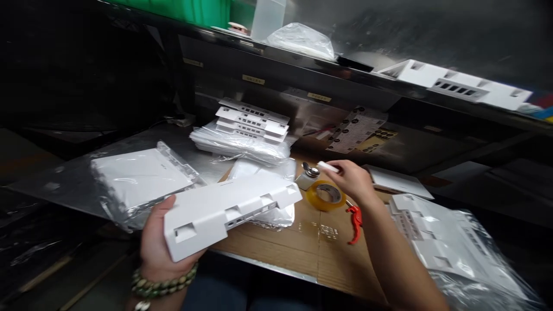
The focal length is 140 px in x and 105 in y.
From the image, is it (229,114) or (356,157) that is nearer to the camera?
(229,114)

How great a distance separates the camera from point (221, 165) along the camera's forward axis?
47.2 cm

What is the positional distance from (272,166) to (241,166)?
0.346ft

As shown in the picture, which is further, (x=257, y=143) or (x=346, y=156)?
(x=346, y=156)

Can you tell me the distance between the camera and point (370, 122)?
1.396ft

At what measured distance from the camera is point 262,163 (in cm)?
47.0

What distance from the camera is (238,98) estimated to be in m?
0.556

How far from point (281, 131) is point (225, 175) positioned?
0.842 feet

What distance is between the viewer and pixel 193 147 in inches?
20.44

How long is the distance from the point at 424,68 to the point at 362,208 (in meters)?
0.354

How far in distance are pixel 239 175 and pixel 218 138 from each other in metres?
0.170

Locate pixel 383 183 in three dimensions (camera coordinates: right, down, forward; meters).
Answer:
(0.413, 0.132, 0.508)

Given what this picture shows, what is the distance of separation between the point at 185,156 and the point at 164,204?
1.092 ft

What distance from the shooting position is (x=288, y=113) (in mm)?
576

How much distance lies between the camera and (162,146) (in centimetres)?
44.5

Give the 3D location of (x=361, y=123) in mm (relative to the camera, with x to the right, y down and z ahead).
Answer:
(277, -140, 431)

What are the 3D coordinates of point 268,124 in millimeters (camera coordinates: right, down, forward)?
(-17, -130, 418)

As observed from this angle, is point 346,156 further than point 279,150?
Yes

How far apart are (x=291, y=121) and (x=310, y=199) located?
1.436 feet

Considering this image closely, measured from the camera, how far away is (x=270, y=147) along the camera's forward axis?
43.6 centimetres

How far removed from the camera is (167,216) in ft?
0.641
